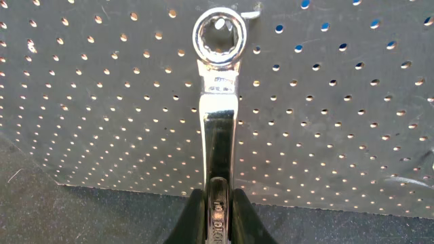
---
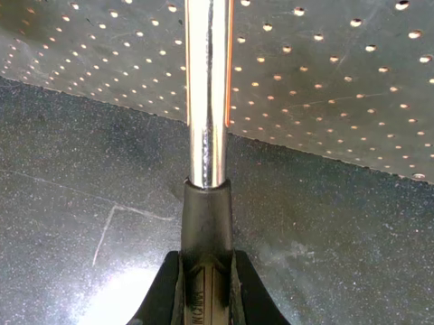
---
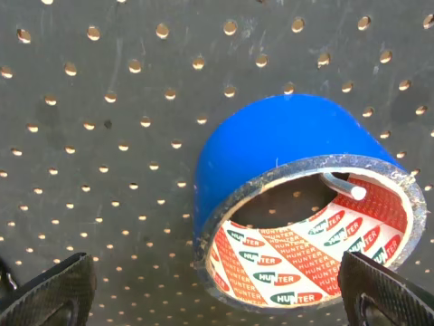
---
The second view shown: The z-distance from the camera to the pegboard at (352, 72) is 16.5 centimeters.
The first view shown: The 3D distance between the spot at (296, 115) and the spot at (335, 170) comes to 8.4 centimeters.
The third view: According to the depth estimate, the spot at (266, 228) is 19.5 centimeters from the camera.
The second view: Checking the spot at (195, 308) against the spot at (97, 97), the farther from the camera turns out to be the spot at (97, 97).
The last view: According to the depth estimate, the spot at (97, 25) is 11.8 centimeters from the camera.
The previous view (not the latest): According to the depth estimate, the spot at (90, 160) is 28.7 centimeters from the camera.
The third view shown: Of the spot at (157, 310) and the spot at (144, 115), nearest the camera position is the spot at (144, 115).
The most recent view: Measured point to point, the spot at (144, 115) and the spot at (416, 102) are 13.3 centimeters apart.
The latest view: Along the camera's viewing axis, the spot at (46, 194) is 16.6 centimeters out.
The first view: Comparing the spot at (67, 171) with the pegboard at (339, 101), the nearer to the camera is the pegboard at (339, 101).
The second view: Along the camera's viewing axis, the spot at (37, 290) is 25.9 centimeters out.
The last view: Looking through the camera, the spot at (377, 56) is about 13.1 centimeters away.
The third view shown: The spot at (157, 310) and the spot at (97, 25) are 21.7 centimeters apart.
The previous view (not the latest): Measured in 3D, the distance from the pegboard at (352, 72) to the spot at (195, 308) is 14.5 centimeters.
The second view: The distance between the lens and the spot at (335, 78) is 17.3 centimeters.
